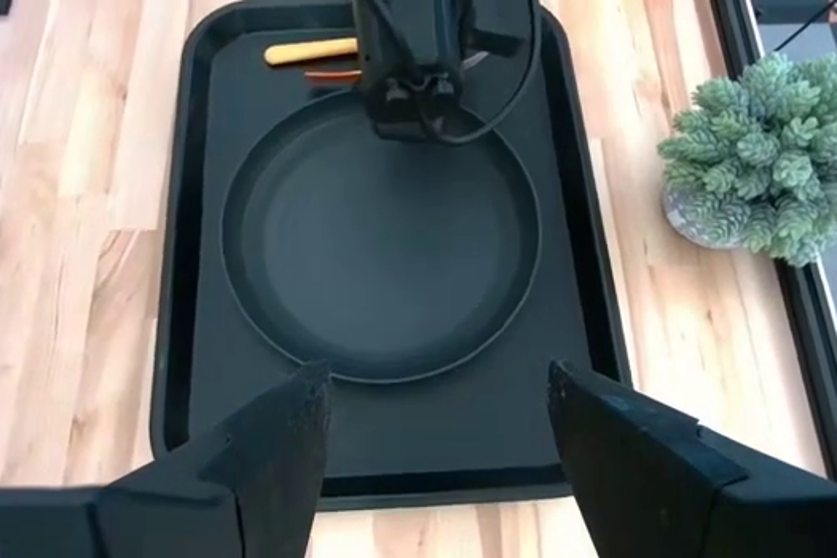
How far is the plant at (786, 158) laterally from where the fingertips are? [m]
0.237 m right

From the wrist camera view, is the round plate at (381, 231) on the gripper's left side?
yes

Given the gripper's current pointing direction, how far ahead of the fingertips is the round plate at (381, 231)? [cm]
32.7 cm

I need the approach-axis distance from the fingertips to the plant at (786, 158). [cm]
24.0 cm

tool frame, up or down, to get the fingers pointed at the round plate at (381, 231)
down

